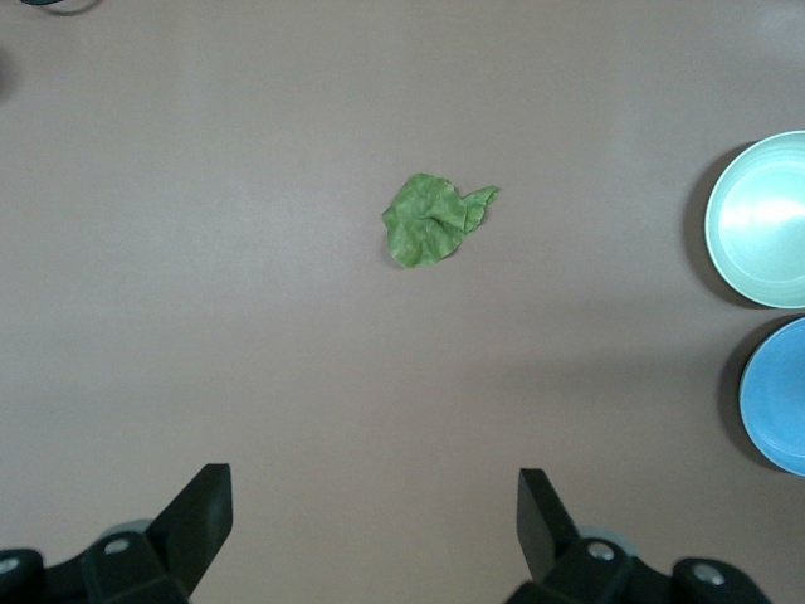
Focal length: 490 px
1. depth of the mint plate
~55.9 cm
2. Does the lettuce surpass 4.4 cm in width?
Yep
